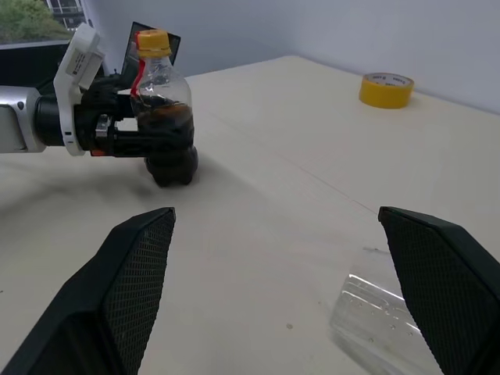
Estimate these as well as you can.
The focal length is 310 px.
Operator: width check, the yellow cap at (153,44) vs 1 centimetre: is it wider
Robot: Yes.
